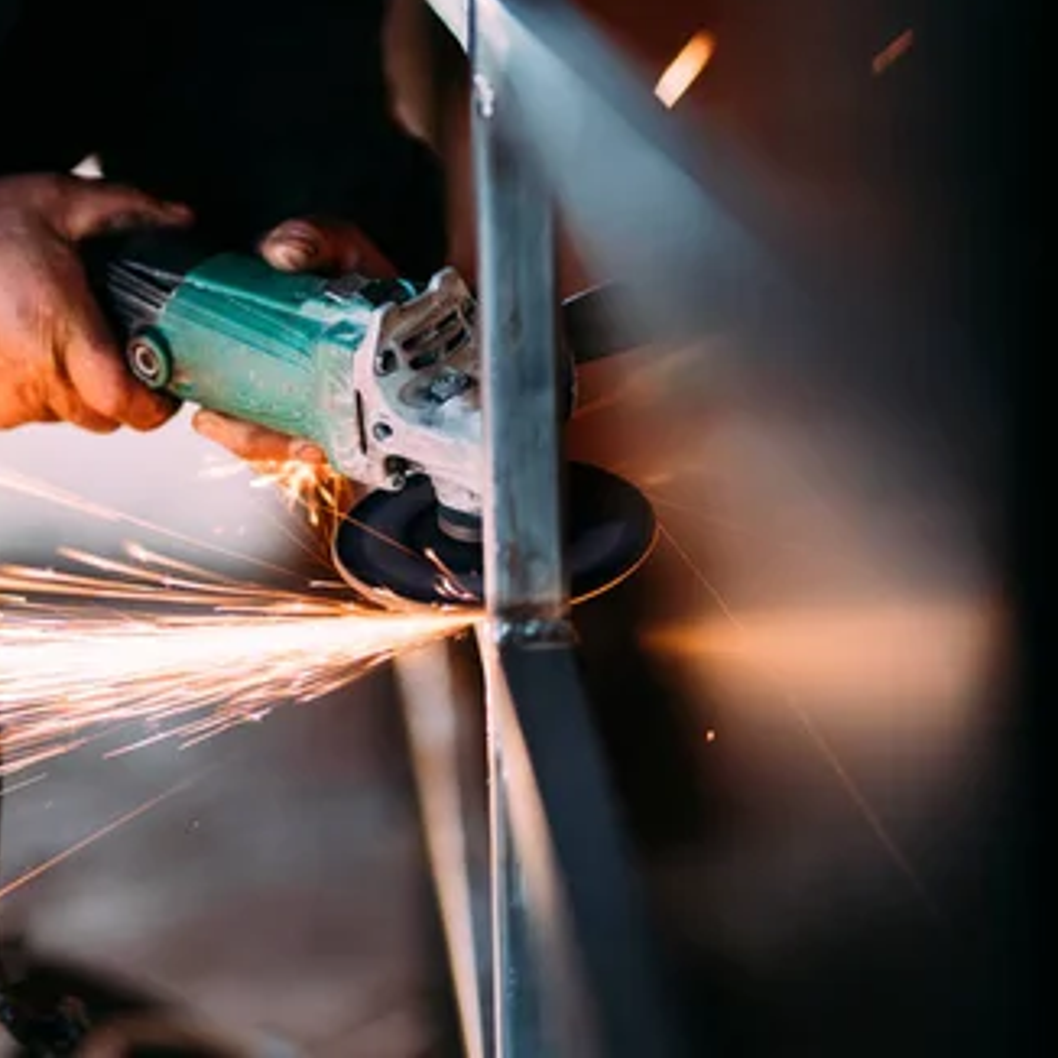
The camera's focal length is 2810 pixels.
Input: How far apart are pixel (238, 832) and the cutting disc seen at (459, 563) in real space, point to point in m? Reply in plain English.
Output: The straight-line distance between pixel (238, 832) and the cutting disc seen at (459, 563) is 0.53 m.
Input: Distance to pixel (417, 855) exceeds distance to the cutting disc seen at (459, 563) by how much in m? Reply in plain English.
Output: The additional distance from the camera to pixel (417, 855), beyond the cutting disc seen at (459, 563), is 0.49 m.
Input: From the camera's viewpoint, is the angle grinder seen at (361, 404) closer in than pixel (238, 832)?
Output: yep
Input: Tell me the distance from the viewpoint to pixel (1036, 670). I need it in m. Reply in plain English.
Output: In this image, the depth of pixel (1036, 670) is roughly 1.07 m.
